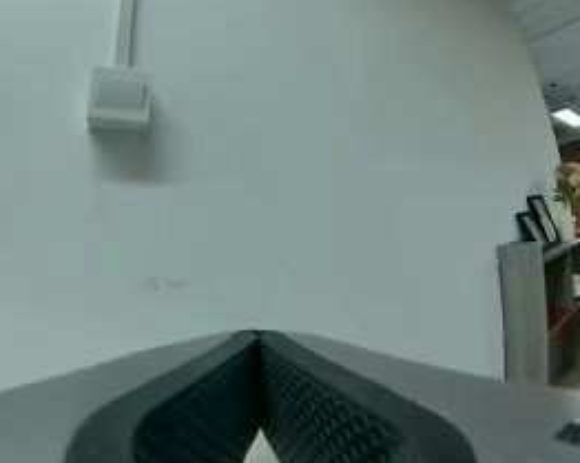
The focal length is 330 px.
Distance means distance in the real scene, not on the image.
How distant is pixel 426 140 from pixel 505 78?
823 mm

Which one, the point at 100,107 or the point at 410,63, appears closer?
the point at 100,107

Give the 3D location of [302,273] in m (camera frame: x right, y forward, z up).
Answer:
(0.021, 0.592, -0.074)

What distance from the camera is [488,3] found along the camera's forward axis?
133.4 centimetres

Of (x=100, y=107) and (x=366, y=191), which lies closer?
(x=100, y=107)

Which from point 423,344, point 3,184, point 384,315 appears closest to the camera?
point 3,184

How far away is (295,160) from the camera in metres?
0.605

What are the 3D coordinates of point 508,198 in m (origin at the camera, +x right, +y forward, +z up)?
(0.755, 1.062, 0.092)

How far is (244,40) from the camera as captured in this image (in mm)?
566

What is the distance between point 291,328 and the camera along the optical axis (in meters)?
0.571

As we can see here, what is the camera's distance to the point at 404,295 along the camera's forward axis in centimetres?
72.5

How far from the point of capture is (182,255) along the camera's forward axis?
19.12 inches

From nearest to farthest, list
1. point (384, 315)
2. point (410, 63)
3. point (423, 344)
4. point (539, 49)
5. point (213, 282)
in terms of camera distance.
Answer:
point (213, 282)
point (384, 315)
point (423, 344)
point (410, 63)
point (539, 49)

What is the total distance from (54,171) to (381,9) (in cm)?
91.7

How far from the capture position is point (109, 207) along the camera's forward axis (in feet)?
1.419

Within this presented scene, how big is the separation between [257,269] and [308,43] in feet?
1.602

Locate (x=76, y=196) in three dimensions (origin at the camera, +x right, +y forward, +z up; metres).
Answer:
(-0.294, 0.408, 0.041)

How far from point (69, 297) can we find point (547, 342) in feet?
3.762

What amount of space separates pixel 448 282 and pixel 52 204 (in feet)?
2.789

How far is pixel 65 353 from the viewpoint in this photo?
0.391 metres

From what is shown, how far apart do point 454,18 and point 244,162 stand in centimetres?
112.4

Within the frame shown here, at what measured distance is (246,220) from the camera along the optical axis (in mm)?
544

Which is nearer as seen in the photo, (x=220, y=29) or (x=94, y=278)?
(x=94, y=278)
